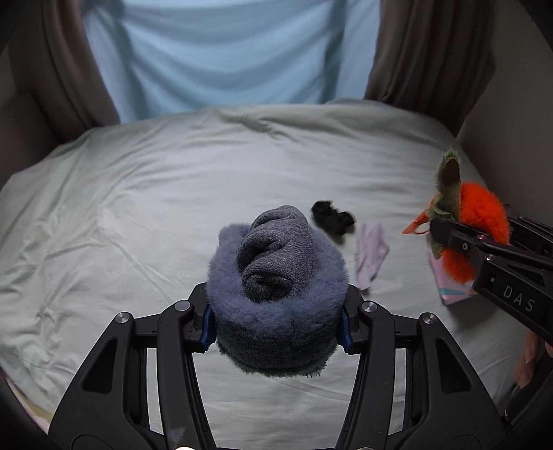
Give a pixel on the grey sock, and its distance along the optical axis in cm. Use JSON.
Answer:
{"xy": [277, 277], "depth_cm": 7.5}

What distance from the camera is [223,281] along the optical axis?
0.273 ft

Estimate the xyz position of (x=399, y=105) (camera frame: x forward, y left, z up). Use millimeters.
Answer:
(667, -489, 429)

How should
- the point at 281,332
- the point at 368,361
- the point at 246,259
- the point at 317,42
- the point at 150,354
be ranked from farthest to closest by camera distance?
the point at 317,42 → the point at 150,354 → the point at 246,259 → the point at 281,332 → the point at 368,361

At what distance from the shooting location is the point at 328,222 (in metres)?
0.391

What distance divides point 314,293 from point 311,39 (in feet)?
3.085

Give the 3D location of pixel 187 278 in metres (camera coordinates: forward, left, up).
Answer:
(0.337, 0.158, -0.115)

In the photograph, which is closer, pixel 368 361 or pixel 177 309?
pixel 368 361

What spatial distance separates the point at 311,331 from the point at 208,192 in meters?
0.424

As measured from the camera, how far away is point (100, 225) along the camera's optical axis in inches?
15.27

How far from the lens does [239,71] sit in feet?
2.452

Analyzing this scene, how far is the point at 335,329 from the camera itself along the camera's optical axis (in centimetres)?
7.4

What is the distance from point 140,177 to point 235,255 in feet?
1.745

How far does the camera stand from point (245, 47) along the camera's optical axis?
663mm

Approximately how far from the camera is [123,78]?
64.5 centimetres

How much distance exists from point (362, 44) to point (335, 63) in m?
0.161

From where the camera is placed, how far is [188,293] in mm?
322

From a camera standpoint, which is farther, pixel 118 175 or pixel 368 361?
pixel 118 175
